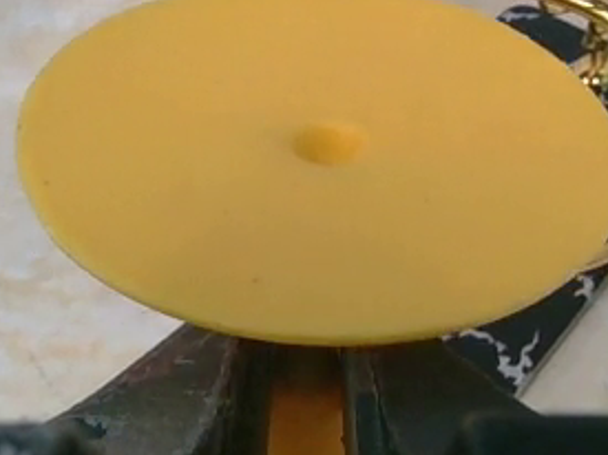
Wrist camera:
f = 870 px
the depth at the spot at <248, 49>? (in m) 0.119 m
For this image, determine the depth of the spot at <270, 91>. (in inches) 4.4 in
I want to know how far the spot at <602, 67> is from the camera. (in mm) 461 mm
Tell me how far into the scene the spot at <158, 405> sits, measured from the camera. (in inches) 3.4 in
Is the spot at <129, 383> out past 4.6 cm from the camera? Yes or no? yes
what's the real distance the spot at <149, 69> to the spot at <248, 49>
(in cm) 1.4 cm
